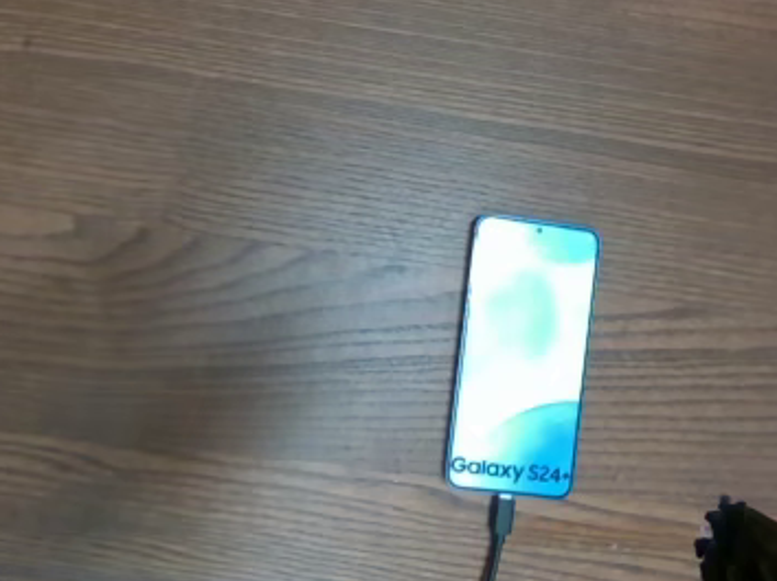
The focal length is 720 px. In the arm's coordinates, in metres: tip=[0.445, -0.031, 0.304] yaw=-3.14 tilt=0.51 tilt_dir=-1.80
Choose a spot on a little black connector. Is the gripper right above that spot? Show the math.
Little black connector: at (501, 520)
Spot straight below the gripper: (251, 377)
Gap right in the image ≈ 0.145 m
Gap up in the image ≈ -0.081 m
Image right, in the arm's axes = (cos(yaw), sin(yaw)) = (cos(-3.14), sin(-3.14)) = (-1.000, -0.002)
Image up, in the arm's axes = (-sin(yaw), cos(yaw)) = (0.002, -1.000)
Move = gap right · image right + gap up · image up = 0.145 · (-1.000, -0.002) + (-0.081) · (0.002, -1.000) = (-0.145, 0.081) m
Target = tip + move = (0.445, -0.031) + (-0.145, 0.081) = (0.300, 0.050) m
Length of the move = √((-0.145)² + 0.081²) = 0.166 m
Lined up (within 0.02 m)? 0.166 ≥ 0.02, so no
